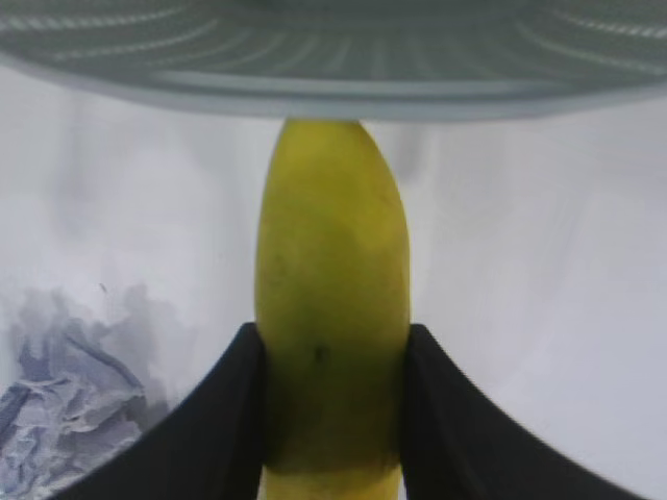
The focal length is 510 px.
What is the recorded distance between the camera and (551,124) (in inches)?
6.45

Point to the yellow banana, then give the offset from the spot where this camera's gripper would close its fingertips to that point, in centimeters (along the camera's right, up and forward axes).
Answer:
(331, 239), offset (0.0, 2.4, -2.8)

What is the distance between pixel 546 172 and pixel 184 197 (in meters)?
0.124

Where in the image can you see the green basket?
(335, 51)

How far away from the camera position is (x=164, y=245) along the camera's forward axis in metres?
0.190

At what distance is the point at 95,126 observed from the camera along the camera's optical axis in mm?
178

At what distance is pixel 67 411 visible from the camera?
0.178 meters

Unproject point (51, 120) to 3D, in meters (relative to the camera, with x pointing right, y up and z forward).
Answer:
(-0.099, 0.038, 0.179)

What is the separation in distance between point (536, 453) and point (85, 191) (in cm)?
17.2

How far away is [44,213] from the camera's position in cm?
19.1

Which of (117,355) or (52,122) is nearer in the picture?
(52,122)

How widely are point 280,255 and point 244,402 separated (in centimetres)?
2.7

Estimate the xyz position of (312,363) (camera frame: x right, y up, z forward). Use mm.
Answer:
(-4, -25, 97)

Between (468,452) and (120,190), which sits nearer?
(468,452)

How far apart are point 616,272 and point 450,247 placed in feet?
0.185

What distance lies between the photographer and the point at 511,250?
0.583 feet

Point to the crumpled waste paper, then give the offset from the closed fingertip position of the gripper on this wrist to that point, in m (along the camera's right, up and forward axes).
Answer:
(62, 416), offset (-0.092, -0.038, 0.055)

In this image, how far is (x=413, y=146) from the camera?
0.170 m

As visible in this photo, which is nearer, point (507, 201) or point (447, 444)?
point (447, 444)

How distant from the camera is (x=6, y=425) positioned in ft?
0.595
